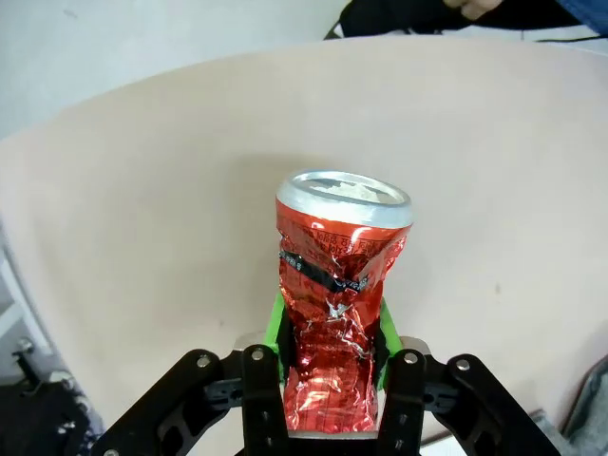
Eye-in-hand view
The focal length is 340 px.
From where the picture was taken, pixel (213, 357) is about 10.6 cm away.
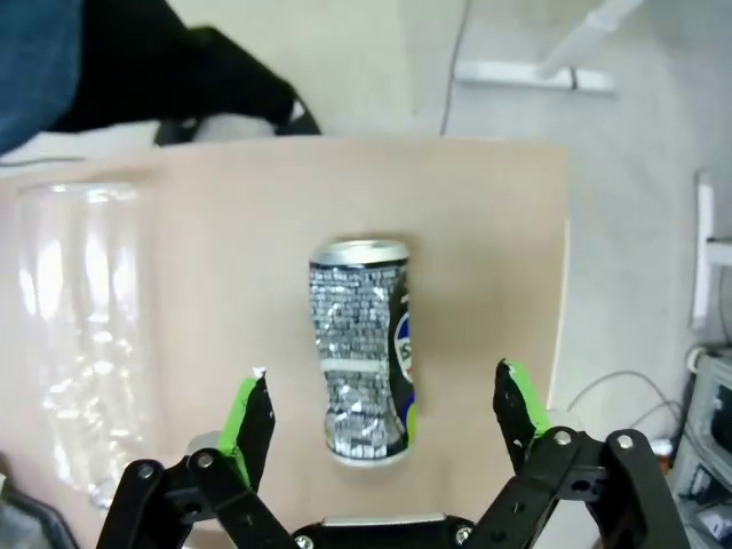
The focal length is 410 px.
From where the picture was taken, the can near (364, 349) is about 20.2 cm away.
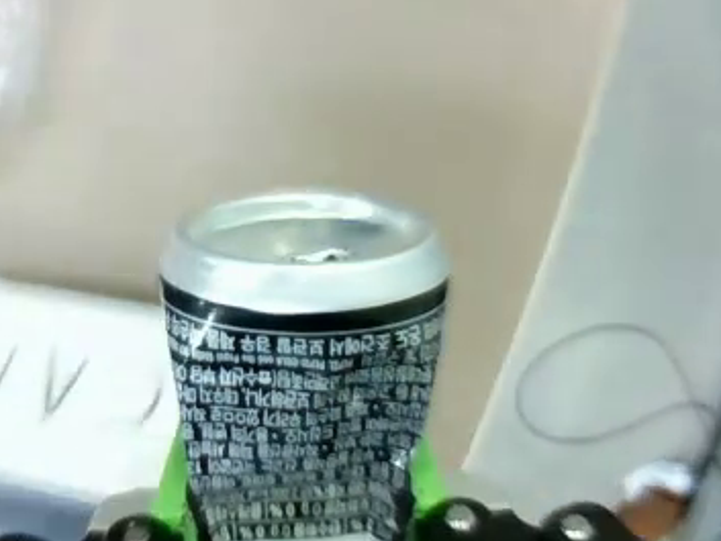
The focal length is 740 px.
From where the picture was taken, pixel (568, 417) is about 142.3 cm away.
